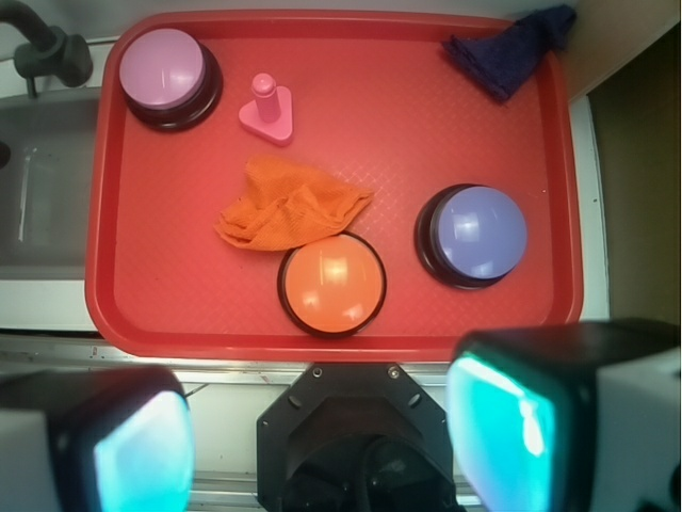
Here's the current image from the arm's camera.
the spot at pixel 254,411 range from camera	0.285 m
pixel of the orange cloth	289,209
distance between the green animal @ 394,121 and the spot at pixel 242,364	Green animal not visible
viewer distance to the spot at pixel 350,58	0.303 m
